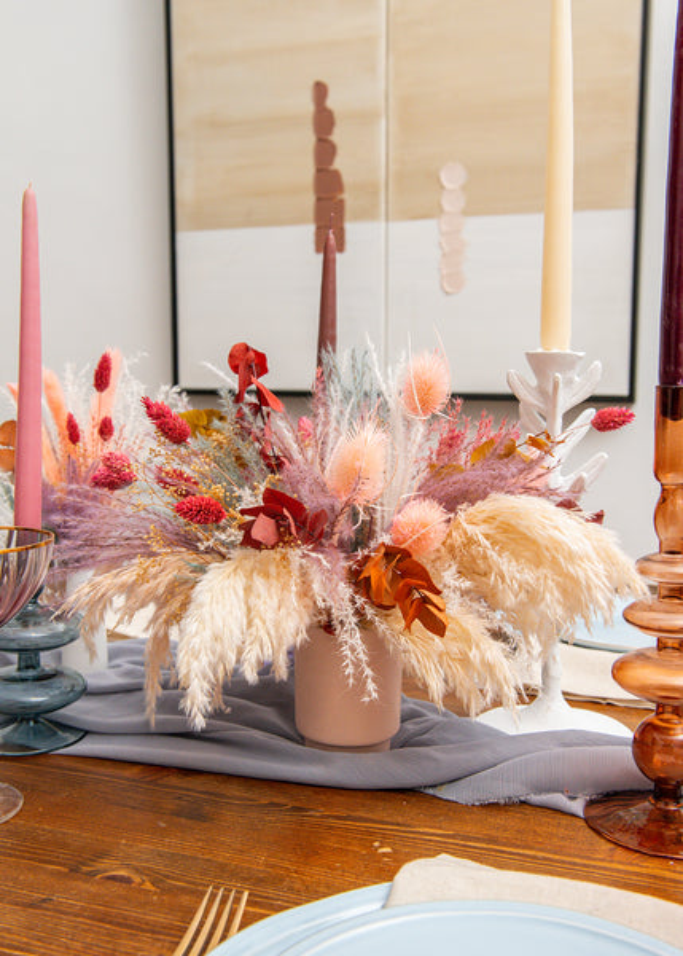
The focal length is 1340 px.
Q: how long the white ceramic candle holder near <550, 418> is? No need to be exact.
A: 35 centimeters.
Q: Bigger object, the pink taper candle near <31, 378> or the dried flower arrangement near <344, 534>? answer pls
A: The dried flower arrangement.
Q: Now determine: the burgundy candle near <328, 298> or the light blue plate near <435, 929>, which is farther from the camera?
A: The burgundy candle.
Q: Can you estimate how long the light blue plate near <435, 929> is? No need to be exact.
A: 30 centimeters.
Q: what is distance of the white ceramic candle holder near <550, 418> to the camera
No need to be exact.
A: 127 centimeters.
